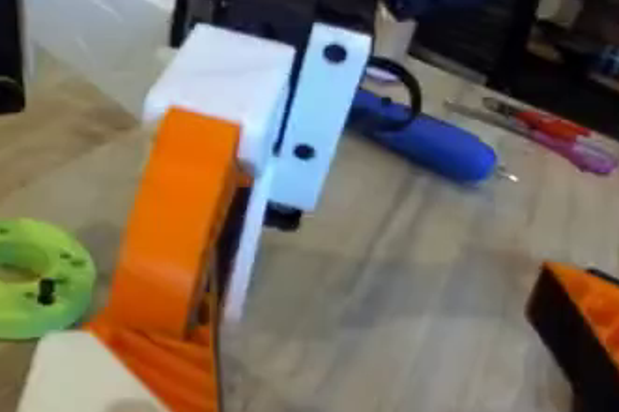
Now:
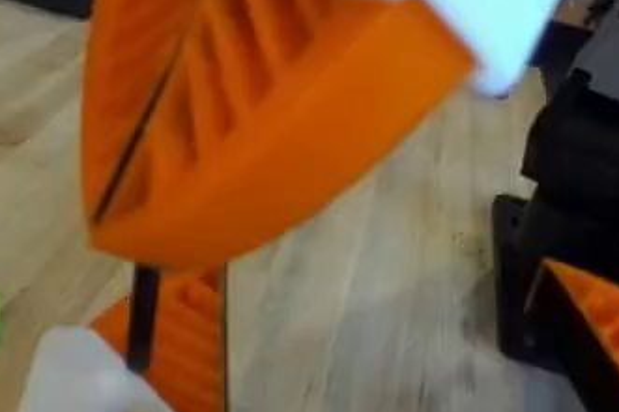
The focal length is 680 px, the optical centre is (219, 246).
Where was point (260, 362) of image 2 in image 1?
[331, 381]
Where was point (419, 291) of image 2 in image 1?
[496, 346]
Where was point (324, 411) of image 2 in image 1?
out of view
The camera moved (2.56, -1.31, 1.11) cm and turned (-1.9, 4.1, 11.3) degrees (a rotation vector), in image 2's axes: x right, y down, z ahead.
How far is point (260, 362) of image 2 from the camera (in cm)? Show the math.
Match in image 1: (331, 381)
Lens distortion: small
Corrected for the turn = (331, 381) rotated by (1.9, -4.1, -11.3) degrees = (303, 337)
Shift in x = 303 - 260 = 43 px
Pixels from centre = 303 - 219 = 84 px
Depth = (focal length * move right - pixels from centre * move ahead) / shift = (680 * 2.56 - 84 * 1.11) / 43 = (1740.8 - 93.24) / 43 = 1647.56 / 43 = 38.3 cm
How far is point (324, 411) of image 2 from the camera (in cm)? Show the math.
Match in image 1: out of view, so can't triangulate
Depth ~ 36.7 cm
